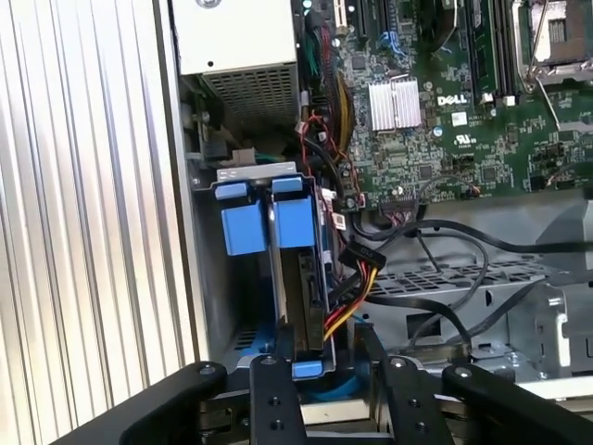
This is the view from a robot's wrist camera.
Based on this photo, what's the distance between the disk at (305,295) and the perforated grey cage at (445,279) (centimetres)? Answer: 14.6
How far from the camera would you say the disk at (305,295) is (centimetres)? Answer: 21.1
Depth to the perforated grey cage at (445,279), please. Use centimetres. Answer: 30.0
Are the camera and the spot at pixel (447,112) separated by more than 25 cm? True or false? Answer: true
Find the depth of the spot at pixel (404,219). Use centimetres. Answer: 33.7
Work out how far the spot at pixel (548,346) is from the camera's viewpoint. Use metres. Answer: 0.212
